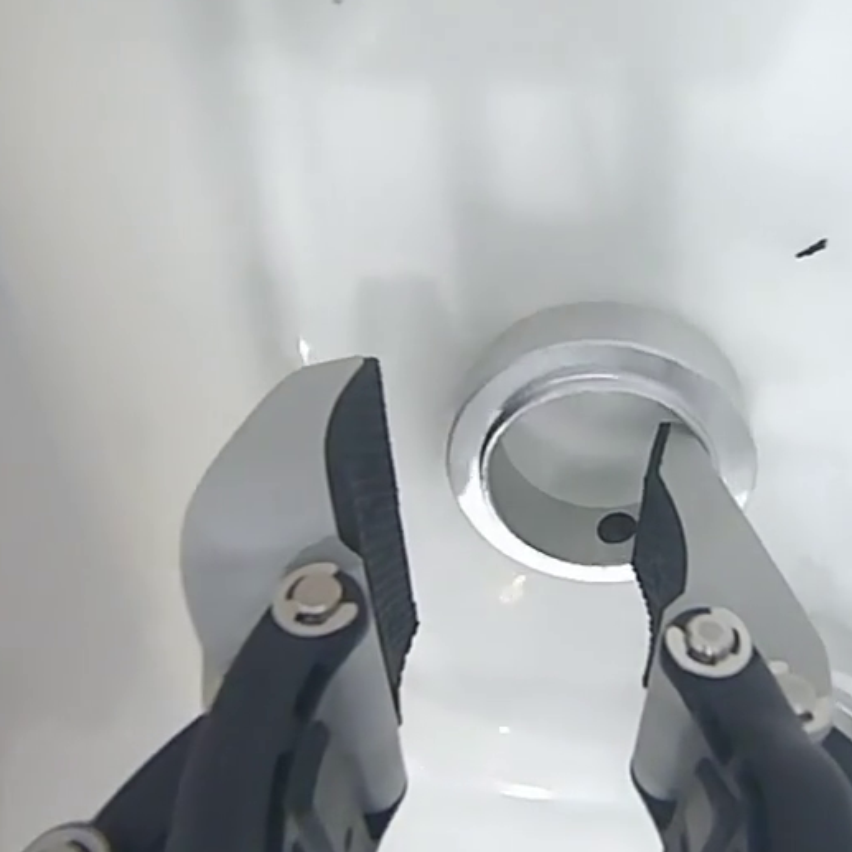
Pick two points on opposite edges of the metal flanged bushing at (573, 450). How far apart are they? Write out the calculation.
Physical size ≈ 5.0 cm
Opposite edges: (471, 520), (719, 351)
Size in pixels = √((719 - 471)² + (520 - 351)²) = 300 px
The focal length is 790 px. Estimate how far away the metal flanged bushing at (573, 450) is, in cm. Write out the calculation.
Depth = focal length · physical size / size in pixels = 790 · 5.0 / 300 = 13.2 cm
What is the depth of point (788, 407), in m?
0.13
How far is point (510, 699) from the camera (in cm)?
18.6
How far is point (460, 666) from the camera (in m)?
0.18
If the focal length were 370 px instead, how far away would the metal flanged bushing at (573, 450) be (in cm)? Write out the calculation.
Depth = focal length · physical size / size in pixels = 370 · 5.0 / 300 = 6.2 cm
